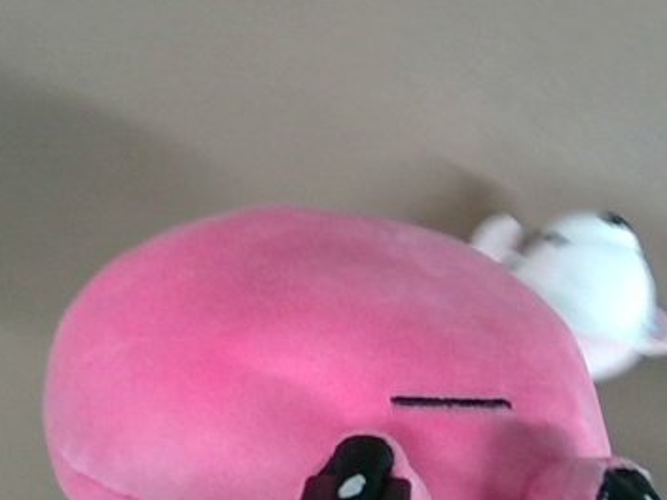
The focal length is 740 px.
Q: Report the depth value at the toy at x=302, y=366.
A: 185mm.
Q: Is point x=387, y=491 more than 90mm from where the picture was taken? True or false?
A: True.
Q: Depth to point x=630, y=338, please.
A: 450mm.
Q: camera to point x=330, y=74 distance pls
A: 537mm.
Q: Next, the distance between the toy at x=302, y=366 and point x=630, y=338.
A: 331mm.
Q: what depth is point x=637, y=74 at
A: 571mm.
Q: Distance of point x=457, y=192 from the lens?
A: 575mm.
